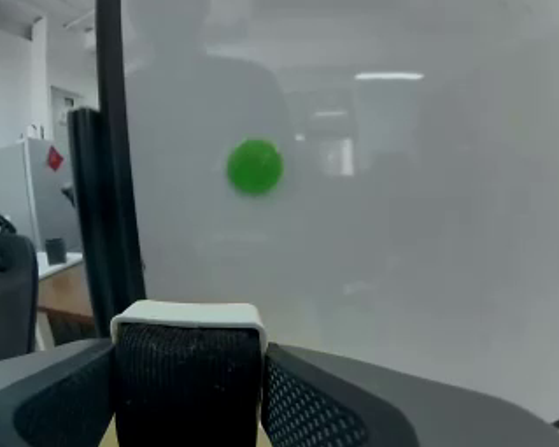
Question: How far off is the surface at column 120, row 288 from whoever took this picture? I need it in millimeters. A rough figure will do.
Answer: 153

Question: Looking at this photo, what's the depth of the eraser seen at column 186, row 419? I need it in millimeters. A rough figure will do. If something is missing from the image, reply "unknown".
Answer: 80

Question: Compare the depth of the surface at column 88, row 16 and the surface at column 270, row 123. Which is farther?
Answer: surface at column 88, row 16

